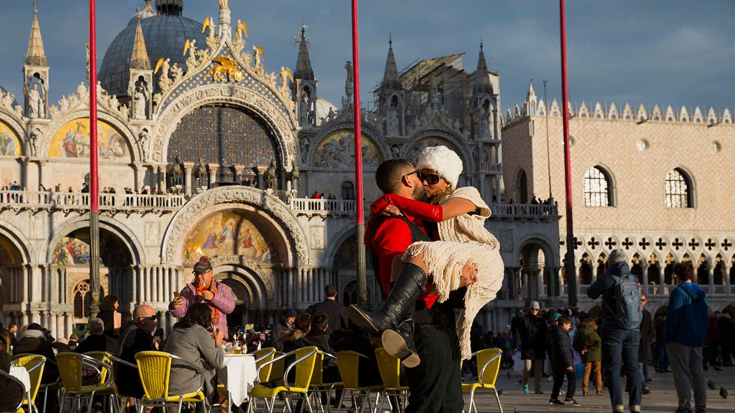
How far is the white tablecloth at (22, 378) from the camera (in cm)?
812.5
